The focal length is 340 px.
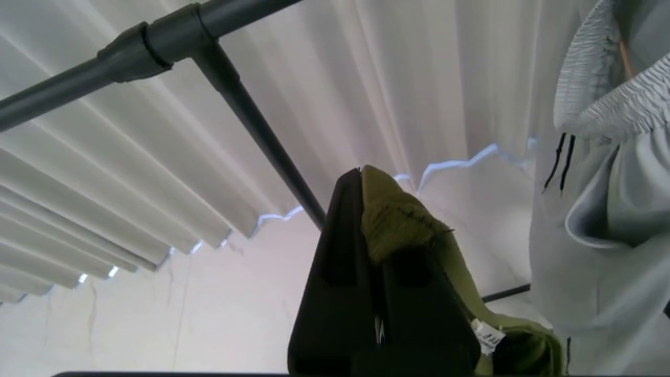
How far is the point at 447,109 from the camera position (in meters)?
1.205

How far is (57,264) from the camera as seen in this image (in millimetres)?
1600

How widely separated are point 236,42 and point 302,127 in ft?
1.189

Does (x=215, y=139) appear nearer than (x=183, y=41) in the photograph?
No

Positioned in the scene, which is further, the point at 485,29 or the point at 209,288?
the point at 209,288

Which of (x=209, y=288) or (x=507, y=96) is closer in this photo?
(x=507, y=96)

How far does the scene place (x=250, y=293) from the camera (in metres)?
1.416

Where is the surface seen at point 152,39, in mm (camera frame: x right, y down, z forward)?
(-125, -106, 231)

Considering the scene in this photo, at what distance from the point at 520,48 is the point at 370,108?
0.491m

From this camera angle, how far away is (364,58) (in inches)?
39.03

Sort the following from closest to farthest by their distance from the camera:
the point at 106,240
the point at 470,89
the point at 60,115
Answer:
the point at 60,115
the point at 470,89
the point at 106,240

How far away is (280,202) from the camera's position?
4.925ft

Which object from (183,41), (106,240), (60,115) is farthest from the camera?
(106,240)

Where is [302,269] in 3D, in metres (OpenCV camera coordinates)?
(-0.130, 0.318, 1.400)

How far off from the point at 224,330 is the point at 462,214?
1.044m

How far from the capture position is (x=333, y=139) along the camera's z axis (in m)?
1.240

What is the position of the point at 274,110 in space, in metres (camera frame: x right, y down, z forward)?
(-0.189, -0.263, 1.091)

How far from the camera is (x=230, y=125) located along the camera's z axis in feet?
3.680

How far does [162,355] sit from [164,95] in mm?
1053

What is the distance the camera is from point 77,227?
1351 mm

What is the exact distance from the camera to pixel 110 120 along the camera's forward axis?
1006mm

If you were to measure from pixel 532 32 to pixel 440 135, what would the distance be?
438mm

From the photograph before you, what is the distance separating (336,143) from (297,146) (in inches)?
5.71
